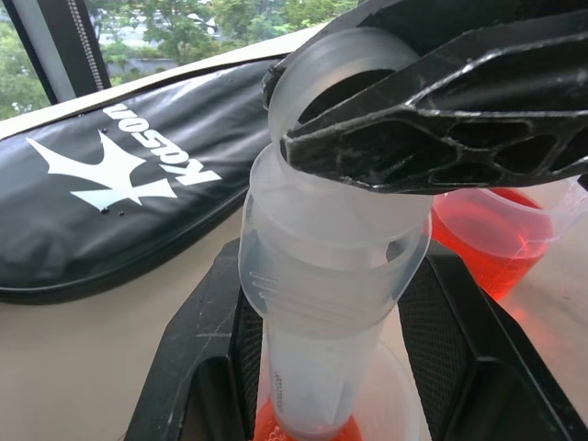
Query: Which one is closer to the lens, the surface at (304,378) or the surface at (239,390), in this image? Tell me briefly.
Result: The surface at (239,390) is in front.
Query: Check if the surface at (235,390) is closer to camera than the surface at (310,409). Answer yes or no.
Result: yes
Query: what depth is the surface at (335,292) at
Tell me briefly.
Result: It's 0.068 metres away.
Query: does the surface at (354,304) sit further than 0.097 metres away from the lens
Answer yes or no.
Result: no
